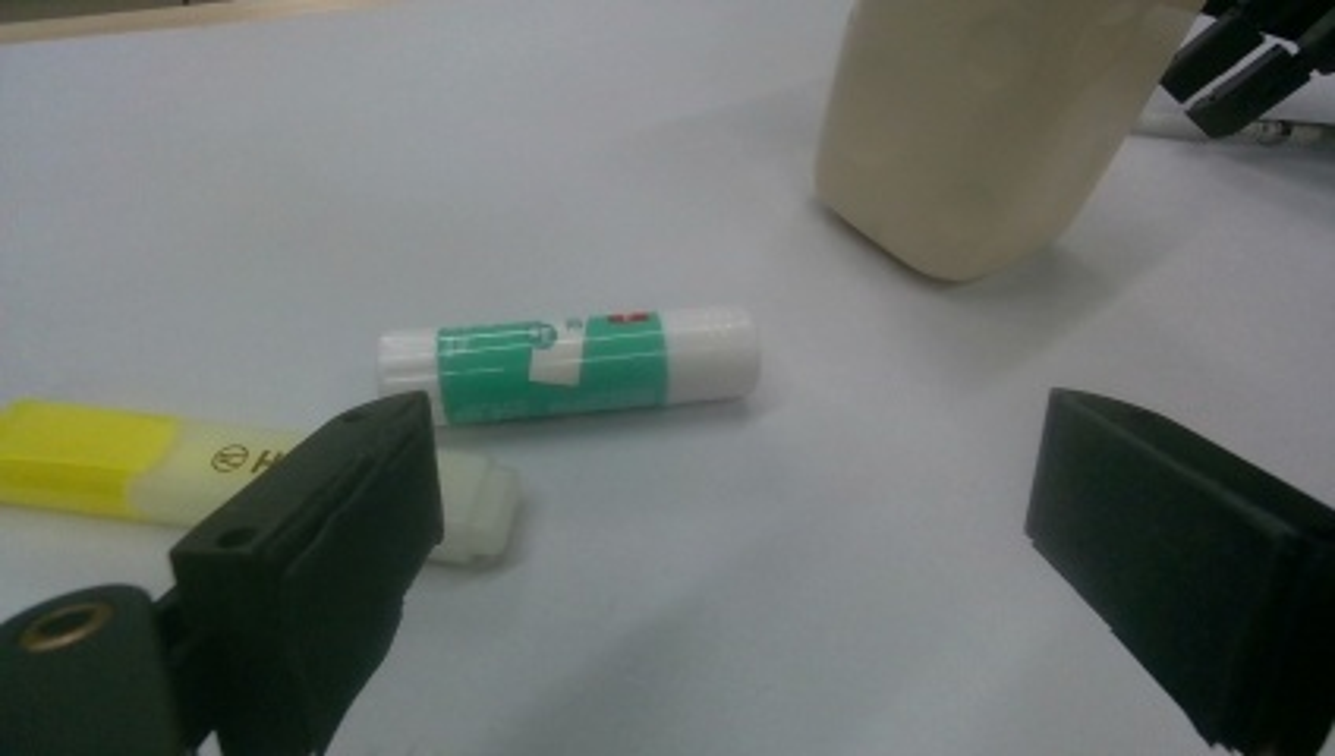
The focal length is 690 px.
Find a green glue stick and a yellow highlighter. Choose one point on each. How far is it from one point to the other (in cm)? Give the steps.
Green glue stick: at (562, 366), depth ≈ 17.2 cm
Yellow highlighter: at (108, 464), depth ≈ 15.2 cm
Difference in the image plane ≈ 10.1 cm
Depth difference = 17.2 − 15.2 = 2.0 cm
Distance = √(difference in the image plane² + depth difference²) = √(10.1² + 2.0²) = 10.3 cm
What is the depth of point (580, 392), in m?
0.17
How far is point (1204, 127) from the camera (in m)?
0.32
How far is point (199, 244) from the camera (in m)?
0.23
